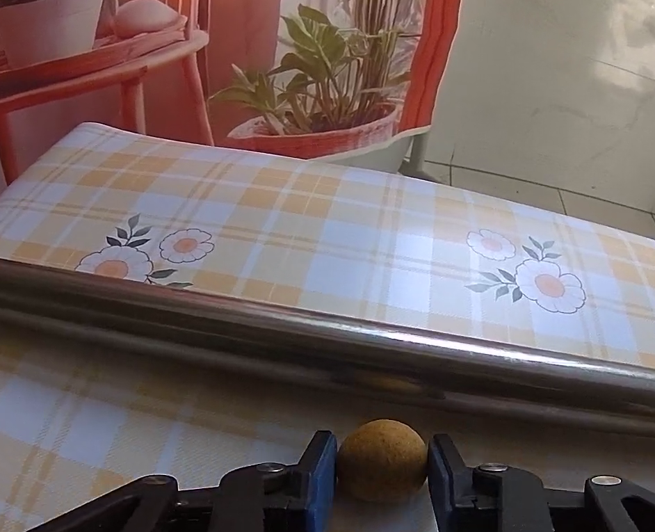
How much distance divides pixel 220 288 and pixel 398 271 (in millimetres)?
84

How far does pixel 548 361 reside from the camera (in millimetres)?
171

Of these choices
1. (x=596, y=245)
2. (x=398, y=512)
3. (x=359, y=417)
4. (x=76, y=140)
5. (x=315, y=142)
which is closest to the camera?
(x=398, y=512)

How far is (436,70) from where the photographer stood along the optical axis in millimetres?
970

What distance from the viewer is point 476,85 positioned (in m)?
1.159

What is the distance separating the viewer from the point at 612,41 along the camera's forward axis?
1.019 metres

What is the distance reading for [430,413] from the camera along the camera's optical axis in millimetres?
182

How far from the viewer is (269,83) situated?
77.9cm

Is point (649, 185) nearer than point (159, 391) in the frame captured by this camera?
No

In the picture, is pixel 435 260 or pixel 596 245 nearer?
pixel 435 260

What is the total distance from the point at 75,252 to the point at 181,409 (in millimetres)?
115

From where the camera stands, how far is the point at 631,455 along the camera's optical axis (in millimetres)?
170

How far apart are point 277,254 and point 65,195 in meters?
0.142

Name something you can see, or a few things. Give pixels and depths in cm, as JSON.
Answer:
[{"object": "plaid tablecloth", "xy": [7, 443], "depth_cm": 15.8}, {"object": "small round fruit", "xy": [382, 462], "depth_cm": 13.6}, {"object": "long metal pole", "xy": [250, 332], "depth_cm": 18.0}]

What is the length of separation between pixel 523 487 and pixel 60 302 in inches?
6.94

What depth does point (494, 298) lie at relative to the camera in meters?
0.236

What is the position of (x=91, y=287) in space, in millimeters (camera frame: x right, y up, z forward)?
(-91, -6, 187)

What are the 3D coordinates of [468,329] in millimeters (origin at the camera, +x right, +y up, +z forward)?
(61, -27, 219)
